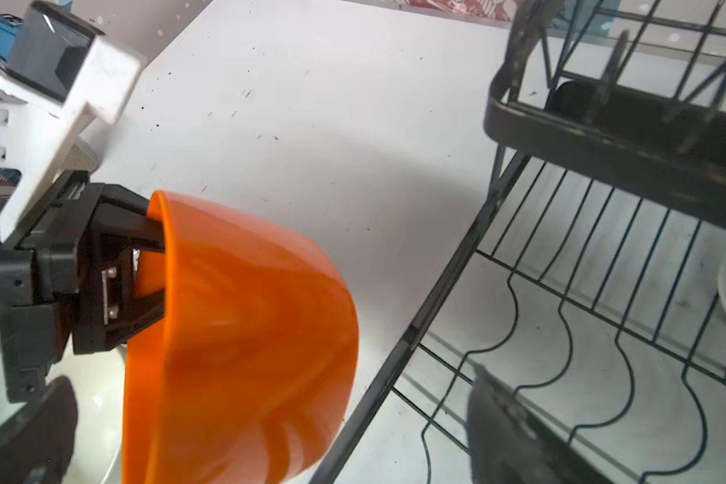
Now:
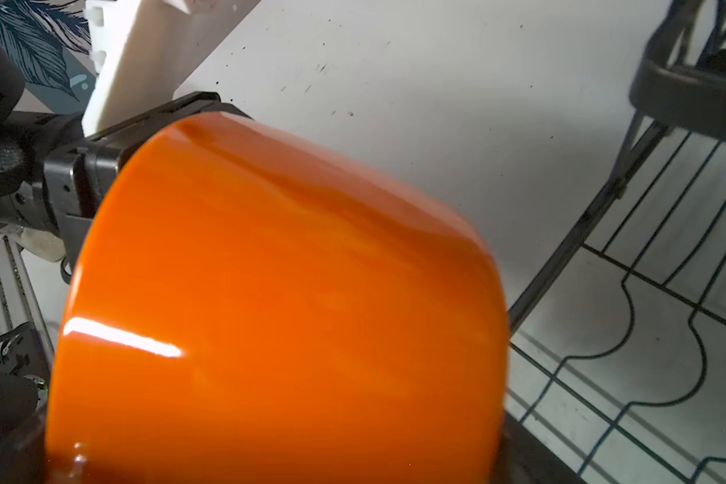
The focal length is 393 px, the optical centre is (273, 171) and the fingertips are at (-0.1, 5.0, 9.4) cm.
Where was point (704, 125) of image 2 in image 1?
[532, 148]
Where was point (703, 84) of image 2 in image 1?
[528, 117]
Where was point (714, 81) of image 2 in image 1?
[535, 114]
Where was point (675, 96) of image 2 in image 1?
[511, 126]
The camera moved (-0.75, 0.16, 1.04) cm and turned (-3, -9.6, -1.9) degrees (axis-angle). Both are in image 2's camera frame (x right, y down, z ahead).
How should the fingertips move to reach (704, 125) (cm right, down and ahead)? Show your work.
In image 1: (532, 148)
Lens distortion: small
Corrected for the turn = (532, 148) rotated by (3, 9.6, 1.9) degrees = (642, 134)
Disparity in x = 642 - 704 = -62 px
Pixels from centre = 642 - 273 = 369 px
Depth = (focal length * move right - pixels from centre * move ahead) / disparity = (393 * (-0.75) - 369 * 1.04) / (-62) = (-294.75 - 383.76) / (-62) = -678.51 / (-62) = 10.9 cm
Right of the camera = (x - centre x) * depth / focal length = (704 - 273) * 10.9 / 393 = 12.0 cm
Down from the camera = (y - centre y) * depth / focal length = (125 - 171) * 10.9 / 393 = -1.3 cm
From the fingertips = (right, down, depth) - fingertips = (12.0, -1.3, 10.9) - (-0.1, 5.0, 9.4) = (12.1, -6.3, 1.5) cm
Between the fingers? no
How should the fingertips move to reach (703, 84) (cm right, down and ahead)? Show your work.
In image 1: (528, 117)
Lens distortion: small
Corrected for the turn = (528, 117) rotated by (3, 9.6, 1.9) degrees = (639, 98)
Disparity in x = 639 - 703 = -64 px
Pixels from centre = 639 - 273 = 366 px
Depth = (focal length * move right - pixels from centre * move ahead) / disparity = (393 * (-0.75) - 366 * 1.04) / (-64) = (-294.75 - 380.64) / (-64) = -675.39 / (-64) = 10.6 cm
Right of the camera ~ 11.7 cm
Down from the camera ~ -2.2 cm
From the fingertips = (right, down, depth) - fingertips = (11.7, -2.2, 10.6) - (-0.1, 5.0, 9.4) = (11.8, -7.2, 1.2) cm
Between the fingers? no
